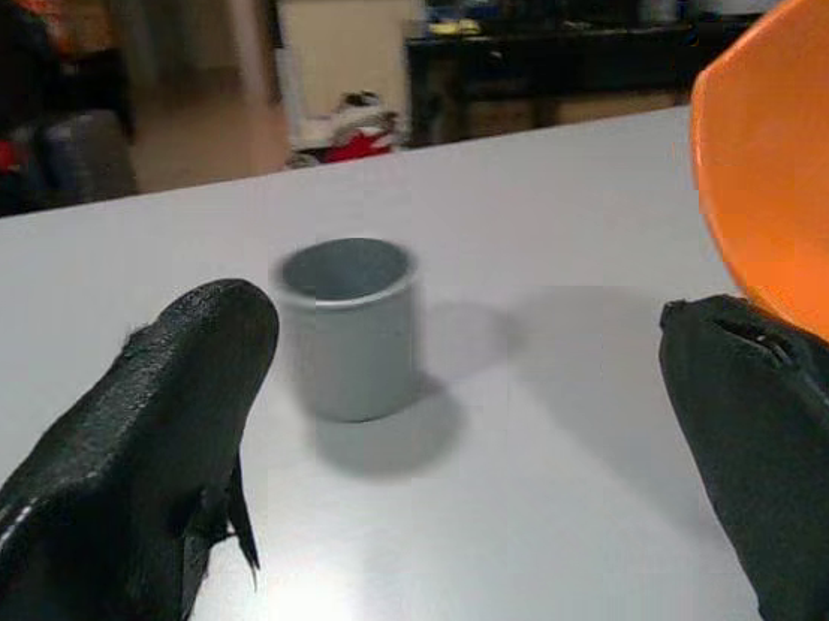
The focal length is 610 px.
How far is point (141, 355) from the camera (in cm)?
7.1
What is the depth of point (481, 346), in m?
0.376
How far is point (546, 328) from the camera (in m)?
0.390
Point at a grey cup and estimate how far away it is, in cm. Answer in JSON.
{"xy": [349, 325], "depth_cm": 29.0}
